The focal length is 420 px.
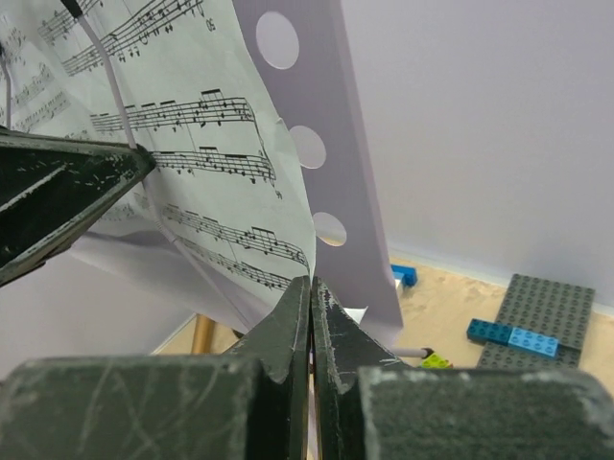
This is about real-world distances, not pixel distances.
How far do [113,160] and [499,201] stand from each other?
659mm

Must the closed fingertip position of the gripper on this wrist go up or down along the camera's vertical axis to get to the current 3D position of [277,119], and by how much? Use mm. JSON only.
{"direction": "up", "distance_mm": 64}

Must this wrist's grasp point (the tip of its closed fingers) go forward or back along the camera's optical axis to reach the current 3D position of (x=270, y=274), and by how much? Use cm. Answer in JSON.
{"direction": "forward", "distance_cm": 2.8}

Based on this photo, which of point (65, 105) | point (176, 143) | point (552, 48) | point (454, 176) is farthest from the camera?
point (454, 176)

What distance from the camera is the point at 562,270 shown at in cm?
69.4

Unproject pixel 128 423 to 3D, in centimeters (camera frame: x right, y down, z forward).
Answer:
(-1.3, 1.4, 3.1)

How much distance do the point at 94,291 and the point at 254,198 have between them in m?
0.784

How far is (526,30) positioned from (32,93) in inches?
21.72

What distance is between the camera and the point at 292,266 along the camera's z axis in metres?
0.162

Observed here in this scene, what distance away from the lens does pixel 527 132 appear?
60.3cm

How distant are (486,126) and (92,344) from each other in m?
0.840

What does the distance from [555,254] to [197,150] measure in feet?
2.275

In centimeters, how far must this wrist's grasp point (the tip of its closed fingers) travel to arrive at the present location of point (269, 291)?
3.9

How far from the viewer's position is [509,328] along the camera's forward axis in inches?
25.54

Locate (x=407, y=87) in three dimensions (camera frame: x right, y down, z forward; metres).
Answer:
(0.167, -0.237, 0.692)

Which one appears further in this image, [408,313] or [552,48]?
[408,313]

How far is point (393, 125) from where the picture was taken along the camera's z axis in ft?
2.475

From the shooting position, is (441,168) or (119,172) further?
(441,168)

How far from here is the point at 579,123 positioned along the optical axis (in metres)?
0.548

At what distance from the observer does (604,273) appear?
2.124 ft

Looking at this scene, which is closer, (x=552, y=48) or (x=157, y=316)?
(x=552, y=48)

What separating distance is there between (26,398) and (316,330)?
0.224 ft

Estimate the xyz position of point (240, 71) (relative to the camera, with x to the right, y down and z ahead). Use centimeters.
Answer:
(-2.2, -5.2, 13.7)

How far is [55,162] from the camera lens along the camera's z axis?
0.187 m

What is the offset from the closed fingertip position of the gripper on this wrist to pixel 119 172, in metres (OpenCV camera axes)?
(-0.086, -0.054, 0.043)

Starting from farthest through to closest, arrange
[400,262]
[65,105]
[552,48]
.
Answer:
1. [400,262]
2. [552,48]
3. [65,105]

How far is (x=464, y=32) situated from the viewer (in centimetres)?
57.8
